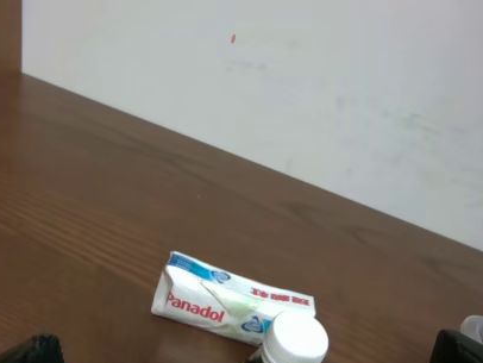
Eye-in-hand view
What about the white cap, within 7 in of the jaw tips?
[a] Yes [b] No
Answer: a
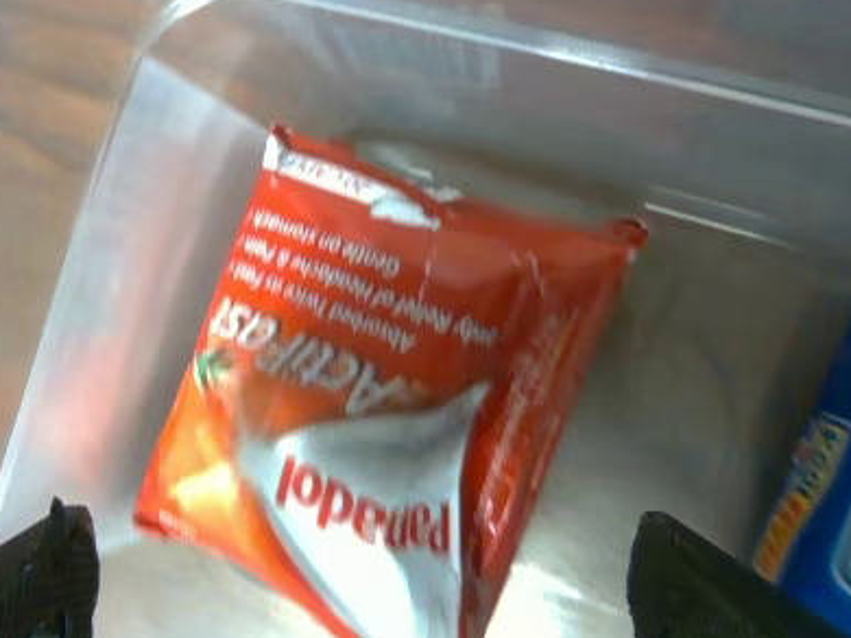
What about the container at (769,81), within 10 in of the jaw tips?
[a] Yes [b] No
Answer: a
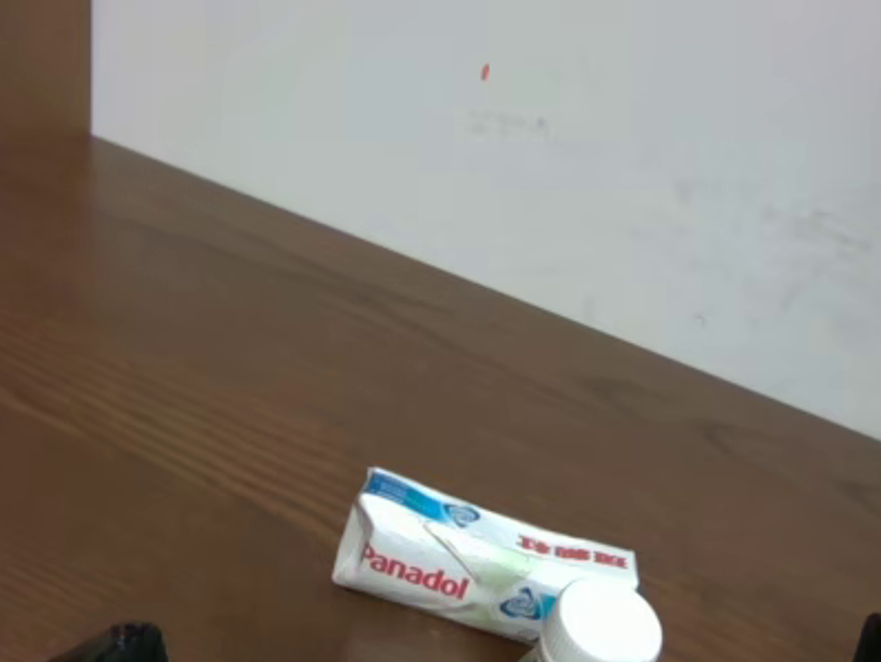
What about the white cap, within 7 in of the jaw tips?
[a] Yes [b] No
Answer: a
